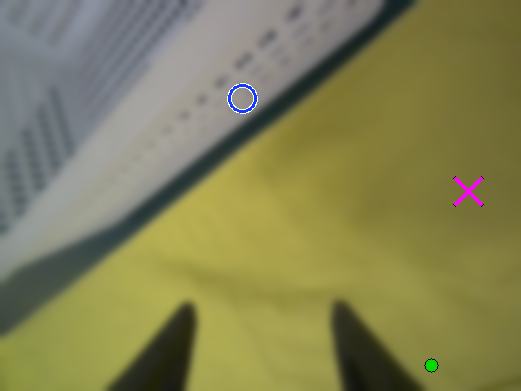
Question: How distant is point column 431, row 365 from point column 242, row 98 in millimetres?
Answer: 160

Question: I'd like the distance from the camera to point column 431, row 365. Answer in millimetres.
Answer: 116

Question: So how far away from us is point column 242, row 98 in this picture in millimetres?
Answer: 107

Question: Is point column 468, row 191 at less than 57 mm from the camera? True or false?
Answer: false

